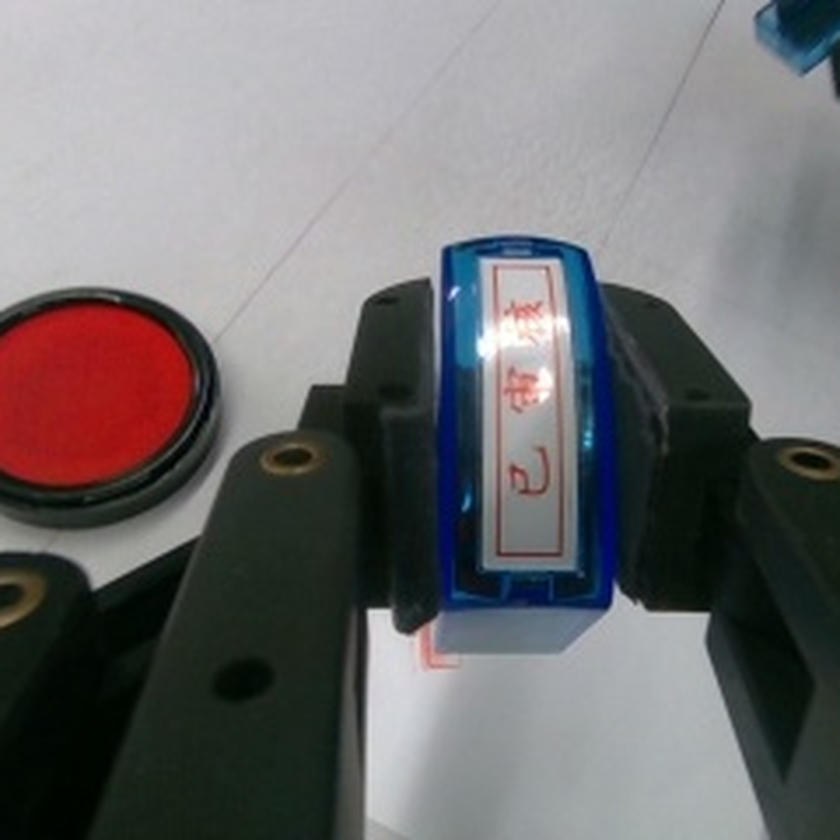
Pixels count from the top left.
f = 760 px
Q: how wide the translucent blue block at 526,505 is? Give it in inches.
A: 0.8 in
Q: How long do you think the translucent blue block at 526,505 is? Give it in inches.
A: 2.2 in
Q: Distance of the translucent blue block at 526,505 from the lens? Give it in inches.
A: 3.4 in
